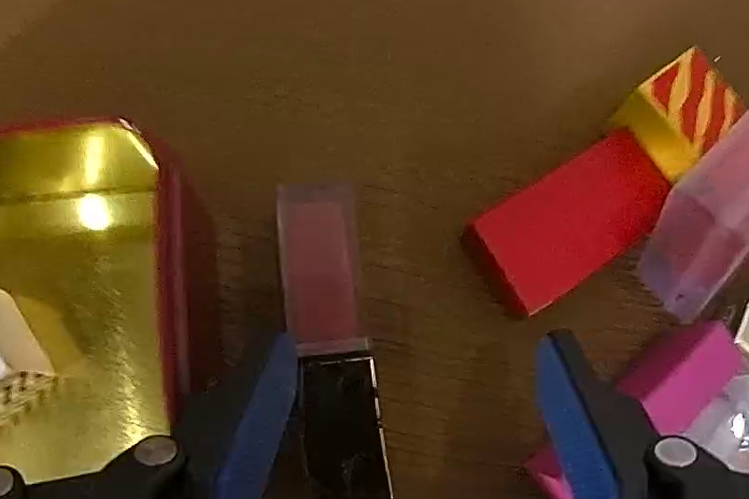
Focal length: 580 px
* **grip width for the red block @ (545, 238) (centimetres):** 3.1
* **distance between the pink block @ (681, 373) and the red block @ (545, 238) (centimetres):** 5.3
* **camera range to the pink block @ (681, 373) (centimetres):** 13.1
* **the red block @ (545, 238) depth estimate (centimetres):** 15.7
